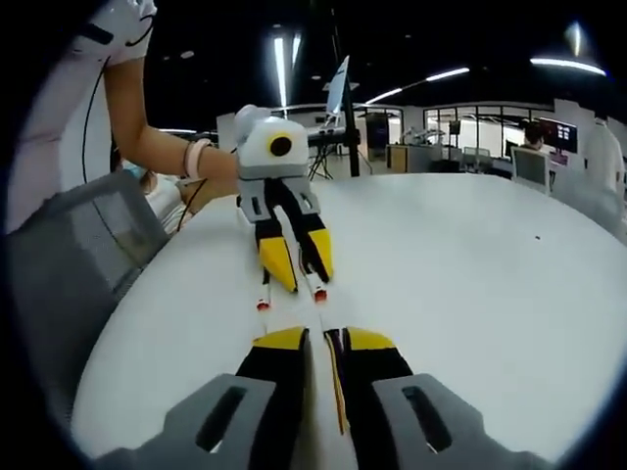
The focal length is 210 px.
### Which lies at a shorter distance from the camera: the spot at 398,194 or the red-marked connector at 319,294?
Looks like the red-marked connector at 319,294.

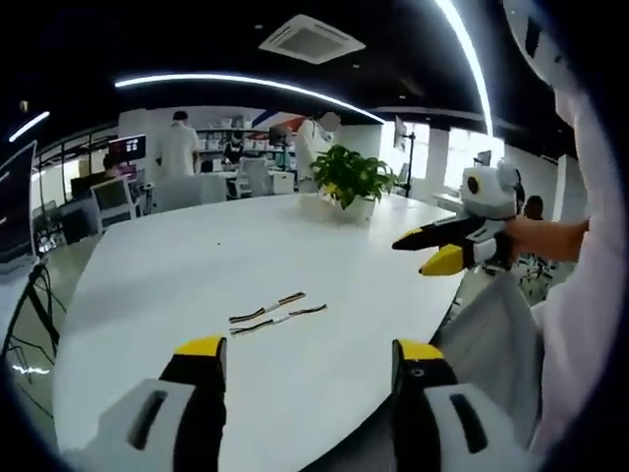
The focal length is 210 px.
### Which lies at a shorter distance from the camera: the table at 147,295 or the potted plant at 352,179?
Looks like the table.

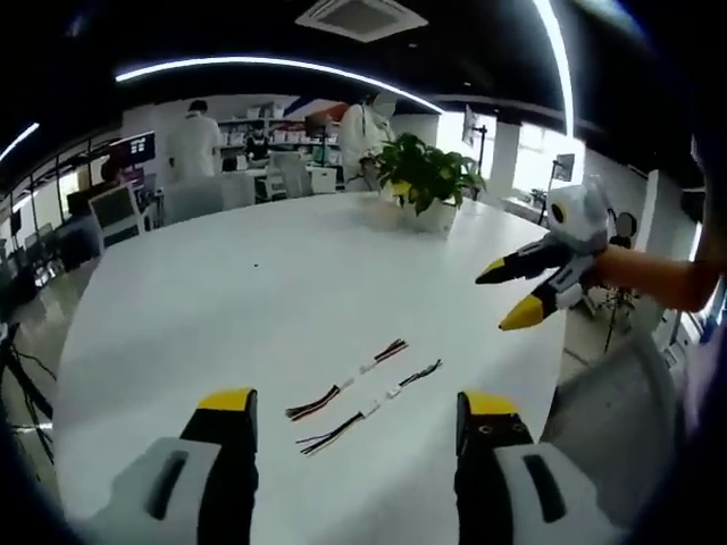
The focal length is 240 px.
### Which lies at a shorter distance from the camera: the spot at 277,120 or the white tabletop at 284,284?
Looks like the white tabletop at 284,284.

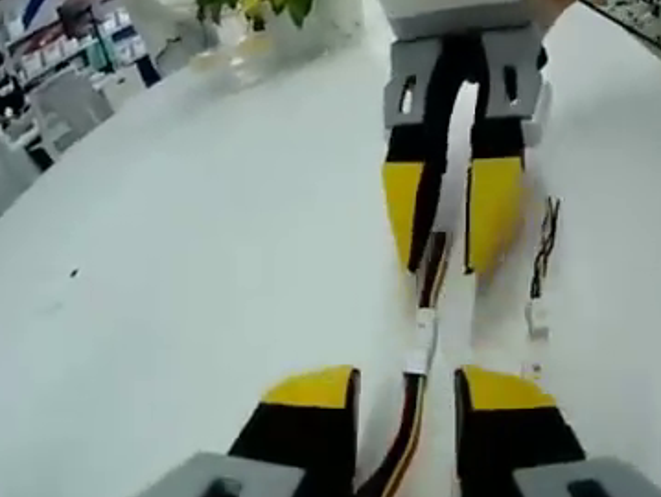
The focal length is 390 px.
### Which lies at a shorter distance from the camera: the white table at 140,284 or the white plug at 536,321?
Looks like the white plug.

